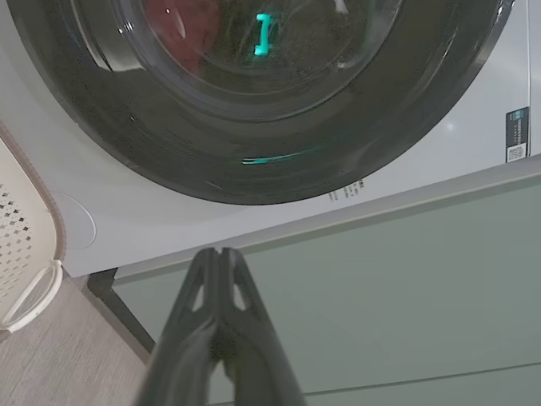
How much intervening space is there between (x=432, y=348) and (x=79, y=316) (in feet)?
2.061

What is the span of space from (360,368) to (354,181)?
1.459 feet

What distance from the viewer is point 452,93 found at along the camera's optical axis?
0.418 m

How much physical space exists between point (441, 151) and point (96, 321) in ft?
2.134

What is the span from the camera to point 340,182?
0.467 m

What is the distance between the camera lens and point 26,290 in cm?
43.8

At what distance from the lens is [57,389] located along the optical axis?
0.584 m

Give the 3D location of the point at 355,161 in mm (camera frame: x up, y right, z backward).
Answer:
(47, 94, -455)

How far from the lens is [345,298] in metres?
0.634

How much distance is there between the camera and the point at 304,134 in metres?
0.457

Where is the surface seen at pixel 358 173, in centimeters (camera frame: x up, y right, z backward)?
(3.4, 9.9, -46.1)

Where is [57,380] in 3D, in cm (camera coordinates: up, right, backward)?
(-28.7, -34.3, -59.1)

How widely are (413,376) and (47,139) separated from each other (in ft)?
2.436

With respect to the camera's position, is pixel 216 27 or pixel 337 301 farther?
pixel 337 301

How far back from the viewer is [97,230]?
0.578 m

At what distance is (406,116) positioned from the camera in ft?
1.422

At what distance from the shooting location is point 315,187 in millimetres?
471

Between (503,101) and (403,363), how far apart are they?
1.611ft

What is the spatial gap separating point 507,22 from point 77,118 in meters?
0.467

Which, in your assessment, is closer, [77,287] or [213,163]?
[213,163]
